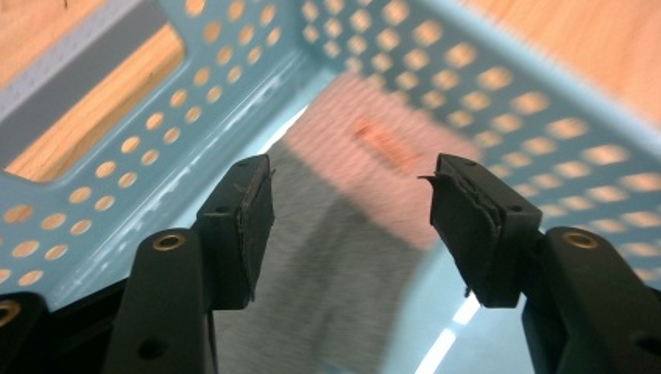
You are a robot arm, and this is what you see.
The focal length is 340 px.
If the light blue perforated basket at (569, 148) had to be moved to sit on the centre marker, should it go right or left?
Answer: left
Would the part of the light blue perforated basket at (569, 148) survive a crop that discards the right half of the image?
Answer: no
